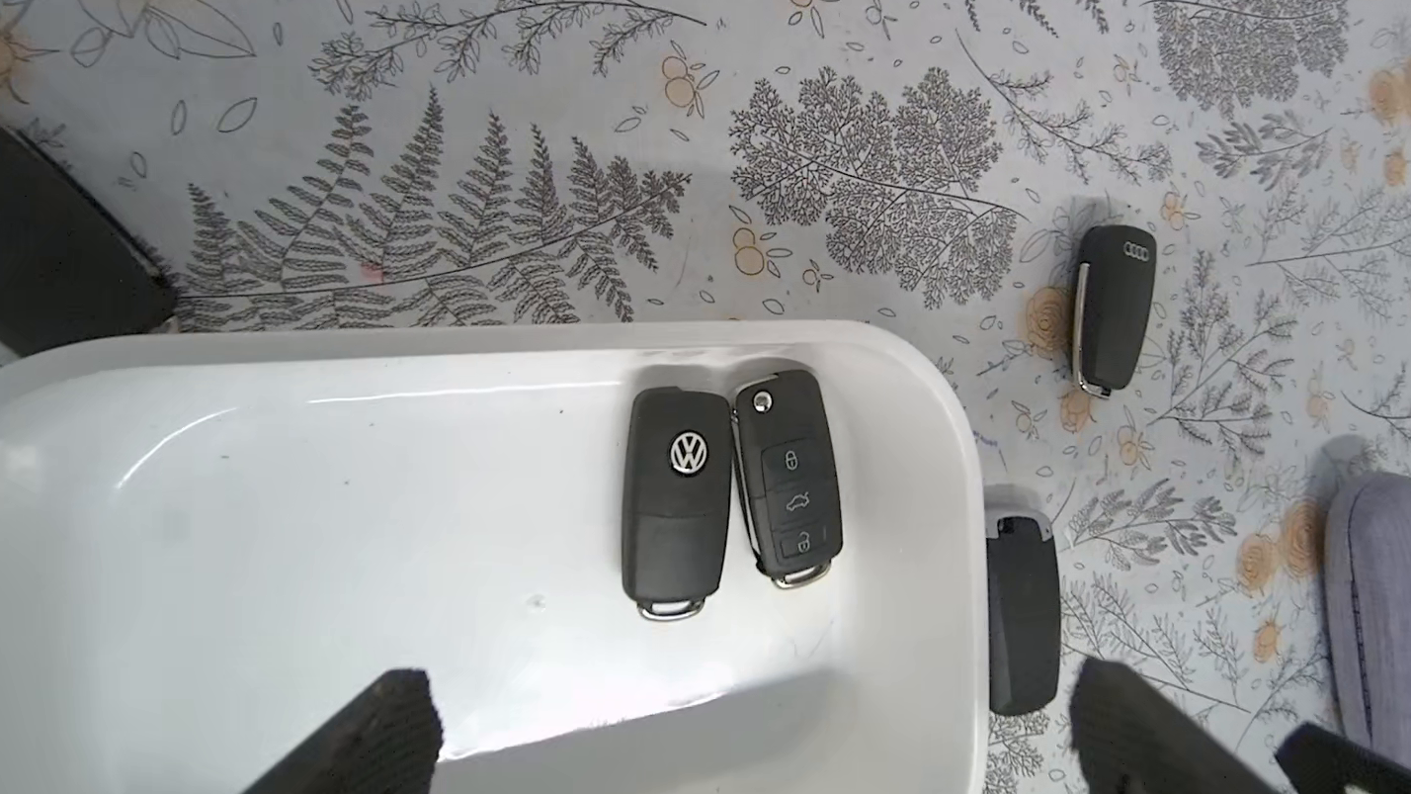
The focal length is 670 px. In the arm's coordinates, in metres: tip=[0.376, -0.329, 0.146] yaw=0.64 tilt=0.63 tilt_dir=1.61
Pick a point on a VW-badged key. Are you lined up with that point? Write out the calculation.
VW-badged key: at (679, 503)
Going straight down, the gripper lands at: (590, 497)
Error right in the image ≈ 0.024 m
Error up in the image ≈ -0.001 m
Image right, in the arm's axes = (cos(yaw), sin(yaw)) = (cos(0.64), sin(0.64)) = (0.802, 0.597)
Image up, in the arm's axes = (-sin(yaw), cos(yaw)) = (-0.597, 0.802)
Move = error right × image right + error up × image up = 0.024 × (0.802, 0.597) + (-0.001) × (-0.597, 0.802) = (0.020, 0.014) m
New position = tip + move = (0.376, -0.329) + (0.020, 0.014) = (0.396, -0.315) m
Length of the move = √(0.020² + 0.014²) = 0.024 m
Lined up (within 0.02 m)? 0.024 ≥ 0.02, so no
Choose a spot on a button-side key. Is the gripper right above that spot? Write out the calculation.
Button-side key: at (787, 485)
Going straight down, the gripper lands at: (590, 497)
Error right in the image ≈ 0.062 m
Error up in the image ≈ 0.001 m
Image right, in the arm's axes = (cos(yaw), sin(yaw)) = (cos(0.64), sin(0.64)) = (0.802, 0.597)
Image up, in the arm's axes = (-sin(yaw), cos(yaw)) = (-0.597, 0.802)
Move = error right × image right + error up × image up = 0.062 × (0.802, 0.597) + 0.001 × (-0.597, 0.802) = (0.049, 0.038) m
New position = tip + move = (0.376, -0.329) + (0.049, 0.038) = (0.425, -0.291) m
Length of the move = √(0.049² + 0.038²) = 0.062 m
Lined up (within 0.02 m)? 0.062 ≥ 0.02, so no
